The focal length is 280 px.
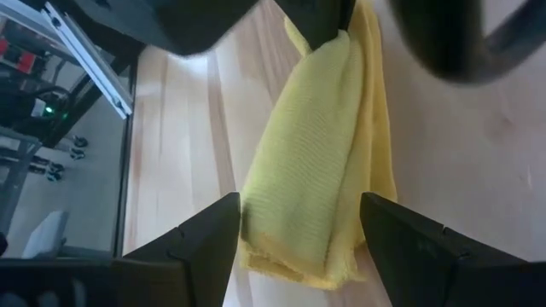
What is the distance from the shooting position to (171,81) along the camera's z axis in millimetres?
316

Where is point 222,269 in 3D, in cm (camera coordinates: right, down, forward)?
(-1.5, 3.3, 8.1)

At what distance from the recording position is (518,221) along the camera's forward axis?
0.096 metres

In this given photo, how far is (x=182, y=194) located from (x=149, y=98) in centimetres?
17.1

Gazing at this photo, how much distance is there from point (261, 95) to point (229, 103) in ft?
0.118

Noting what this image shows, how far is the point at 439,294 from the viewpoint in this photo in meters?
0.062

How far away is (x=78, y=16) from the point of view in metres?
0.355

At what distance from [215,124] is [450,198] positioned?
0.577 feet

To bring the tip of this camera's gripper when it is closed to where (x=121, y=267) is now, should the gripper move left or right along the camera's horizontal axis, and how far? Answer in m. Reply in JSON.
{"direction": "left", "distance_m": 0.031}

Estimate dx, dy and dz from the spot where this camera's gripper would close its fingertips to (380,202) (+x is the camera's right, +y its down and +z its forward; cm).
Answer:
(2.5, -0.2, -1.7)

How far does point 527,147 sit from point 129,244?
11.26 inches

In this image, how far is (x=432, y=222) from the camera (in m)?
0.077

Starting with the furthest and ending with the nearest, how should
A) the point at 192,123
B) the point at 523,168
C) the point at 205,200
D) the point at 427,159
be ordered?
the point at 192,123
the point at 205,200
the point at 427,159
the point at 523,168

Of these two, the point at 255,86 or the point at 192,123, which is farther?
the point at 192,123

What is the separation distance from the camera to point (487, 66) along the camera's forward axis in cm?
11.9

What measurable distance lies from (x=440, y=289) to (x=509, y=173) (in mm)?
68

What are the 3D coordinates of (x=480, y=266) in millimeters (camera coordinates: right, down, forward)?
(40, 22, 52)

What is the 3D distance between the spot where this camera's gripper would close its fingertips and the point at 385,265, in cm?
3.7

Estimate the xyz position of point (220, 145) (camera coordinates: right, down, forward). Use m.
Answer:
(-0.042, -0.007, 0.217)

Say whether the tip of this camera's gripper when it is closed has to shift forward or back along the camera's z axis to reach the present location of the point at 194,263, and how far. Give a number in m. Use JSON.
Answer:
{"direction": "back", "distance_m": 0.049}

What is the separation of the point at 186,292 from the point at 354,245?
3.40 inches

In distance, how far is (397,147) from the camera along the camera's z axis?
0.131 meters

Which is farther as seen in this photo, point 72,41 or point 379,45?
point 72,41

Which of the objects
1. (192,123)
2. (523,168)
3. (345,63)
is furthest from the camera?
(192,123)

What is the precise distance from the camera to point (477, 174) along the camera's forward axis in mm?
108

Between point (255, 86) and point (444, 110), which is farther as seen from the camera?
point (255, 86)

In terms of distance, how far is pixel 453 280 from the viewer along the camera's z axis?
0.058m
